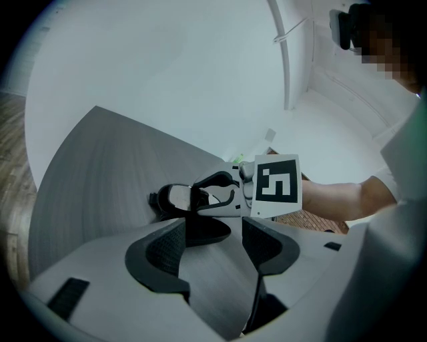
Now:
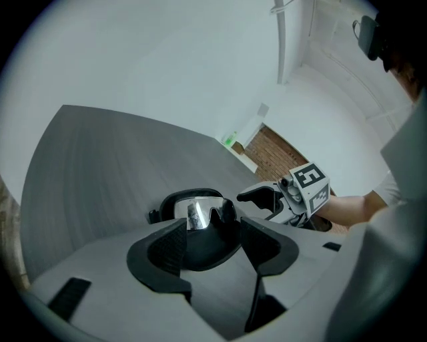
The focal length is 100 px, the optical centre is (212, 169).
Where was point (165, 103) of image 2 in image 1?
[178, 121]
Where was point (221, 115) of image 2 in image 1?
[228, 137]
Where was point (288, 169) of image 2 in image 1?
hidden
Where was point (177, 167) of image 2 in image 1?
[177, 172]
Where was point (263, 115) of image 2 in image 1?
[270, 140]
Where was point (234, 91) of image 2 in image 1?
[241, 116]
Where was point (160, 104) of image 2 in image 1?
[174, 122]
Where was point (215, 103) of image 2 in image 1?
[223, 126]
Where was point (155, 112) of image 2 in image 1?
[169, 128]
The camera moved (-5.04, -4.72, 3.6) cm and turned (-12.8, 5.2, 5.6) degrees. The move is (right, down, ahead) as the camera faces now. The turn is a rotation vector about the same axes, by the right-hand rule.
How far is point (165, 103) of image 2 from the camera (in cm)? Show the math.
In image 1: (178, 121)
Lens distortion: too large to triangulate
Depth ≈ 45.7 cm
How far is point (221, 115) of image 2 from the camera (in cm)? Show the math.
In image 1: (228, 137)
Lens distortion: small
With the camera's turn undone = (228, 137) rotated by (12.8, -5.2, -5.6) degrees = (215, 109)
Disparity in x = 215 − 221 = -6 px, too small to triangulate
Depth ≈ 89.4 cm
